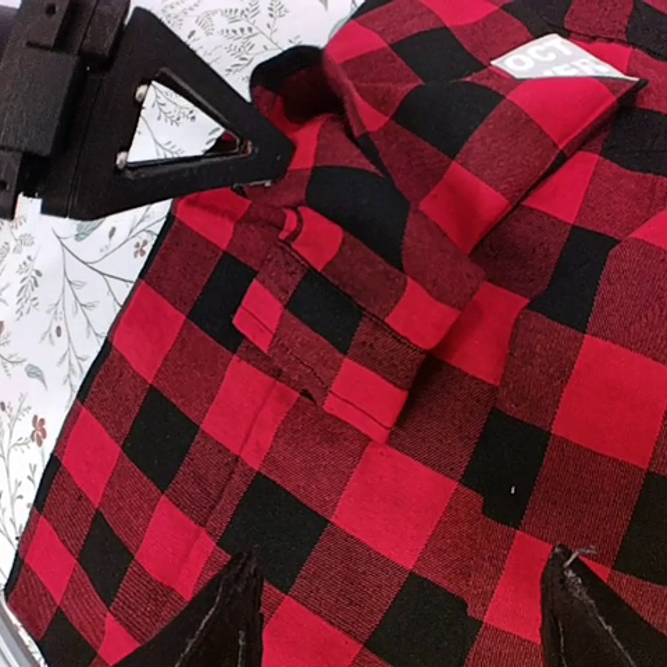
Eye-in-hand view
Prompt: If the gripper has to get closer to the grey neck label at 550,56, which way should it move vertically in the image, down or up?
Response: Up.

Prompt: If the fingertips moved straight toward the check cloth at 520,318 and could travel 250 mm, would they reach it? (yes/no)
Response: Yes.

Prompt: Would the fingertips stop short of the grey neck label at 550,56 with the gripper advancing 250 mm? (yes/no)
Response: No.

